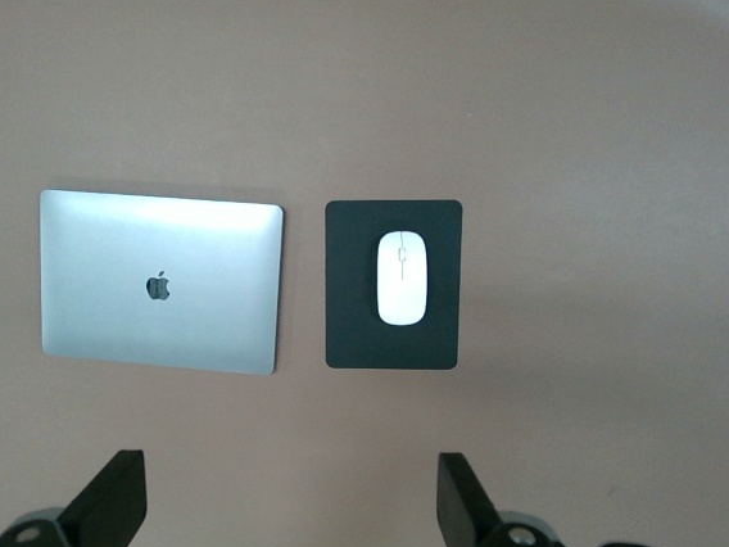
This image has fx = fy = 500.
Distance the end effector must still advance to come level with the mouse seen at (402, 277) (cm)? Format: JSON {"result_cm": 41.9}
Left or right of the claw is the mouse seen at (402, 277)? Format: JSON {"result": "right"}
